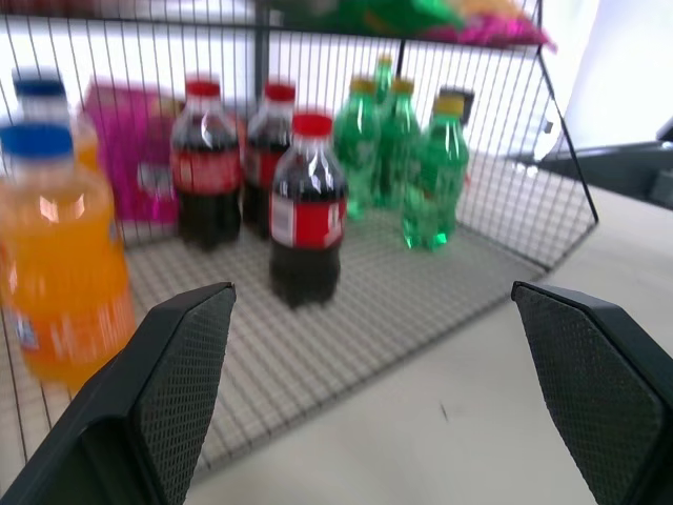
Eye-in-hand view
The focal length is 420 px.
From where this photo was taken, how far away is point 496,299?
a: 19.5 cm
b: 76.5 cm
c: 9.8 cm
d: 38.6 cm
d: 38.6 cm
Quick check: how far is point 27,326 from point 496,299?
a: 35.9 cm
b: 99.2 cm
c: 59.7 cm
a: 35.9 cm
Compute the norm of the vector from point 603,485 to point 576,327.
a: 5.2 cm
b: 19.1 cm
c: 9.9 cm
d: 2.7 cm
d: 2.7 cm
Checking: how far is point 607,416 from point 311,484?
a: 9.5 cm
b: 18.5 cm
b: 18.5 cm
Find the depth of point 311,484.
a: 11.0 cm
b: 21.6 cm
b: 21.6 cm
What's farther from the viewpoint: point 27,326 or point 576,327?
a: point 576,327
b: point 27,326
b: point 27,326
